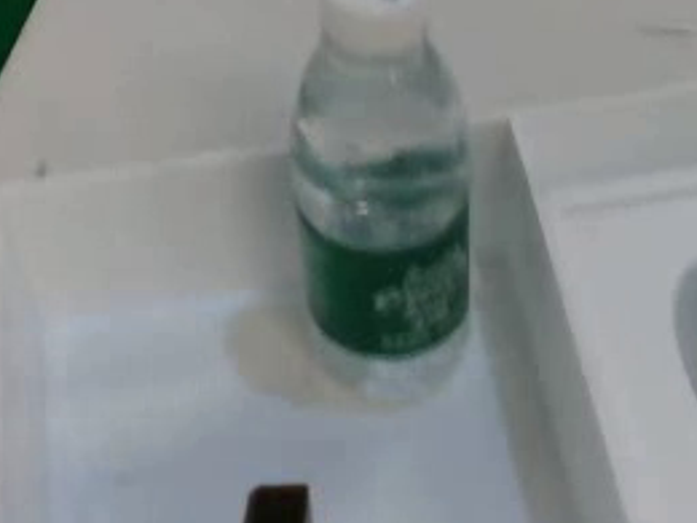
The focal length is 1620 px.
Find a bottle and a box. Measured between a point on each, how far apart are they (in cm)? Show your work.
Bottle: pixel (382, 127), depth ≈ 51.2 cm
Box: pixel (684, 473), depth ≈ 50.0 cm
Difference across the image ≈ 14.2 cm
Depth difference = 51.2 - 50.0 = 1.2 cm
Distance = sqrt(difference across the image^2 + depth difference^2) = sqrt(14.2^2 + 1.2^2) = 14.3 cm
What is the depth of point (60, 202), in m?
0.595
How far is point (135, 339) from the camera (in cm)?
63.9
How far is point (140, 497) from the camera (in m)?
0.593
